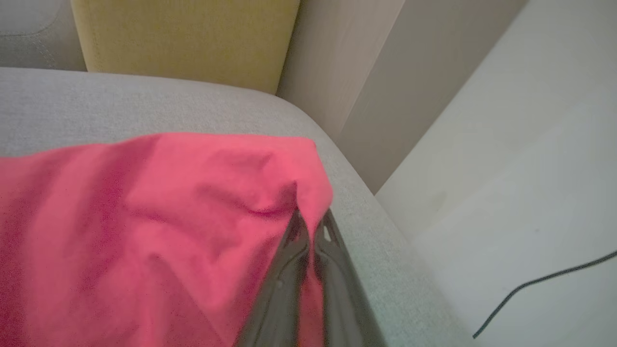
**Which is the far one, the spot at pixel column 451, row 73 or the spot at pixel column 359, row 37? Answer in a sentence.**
Out of the spot at pixel column 451, row 73 and the spot at pixel column 359, row 37, the one further from the camera is the spot at pixel column 451, row 73.

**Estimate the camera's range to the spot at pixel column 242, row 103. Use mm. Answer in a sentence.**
The scene depth at the spot at pixel column 242, row 103 is 298mm.

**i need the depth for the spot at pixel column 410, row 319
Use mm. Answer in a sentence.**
From the viewpoint of this photo, the spot at pixel column 410, row 319 is 160mm away.

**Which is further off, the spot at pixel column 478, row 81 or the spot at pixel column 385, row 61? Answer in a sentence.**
As for the spot at pixel column 478, row 81 and the spot at pixel column 385, row 61, the farther away is the spot at pixel column 478, row 81.

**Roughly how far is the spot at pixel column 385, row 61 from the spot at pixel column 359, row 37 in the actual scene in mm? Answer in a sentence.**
The direct distance between the spot at pixel column 385, row 61 and the spot at pixel column 359, row 37 works out to 50mm.

